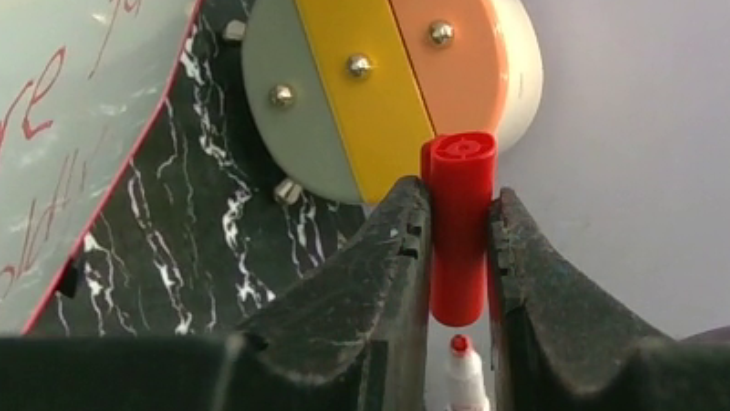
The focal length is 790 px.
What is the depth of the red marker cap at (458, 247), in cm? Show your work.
Actual size ≈ 3.5 cm
Edge pixels: (458, 134), (458, 326)
Size in the image = 326 - 134 = 192 px
Depth = focal length × actual size / size in the image = 790 × 3.5 / 192 = 14.4 cm
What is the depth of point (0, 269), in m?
0.302
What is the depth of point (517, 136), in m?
0.764
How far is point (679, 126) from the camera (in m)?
0.794
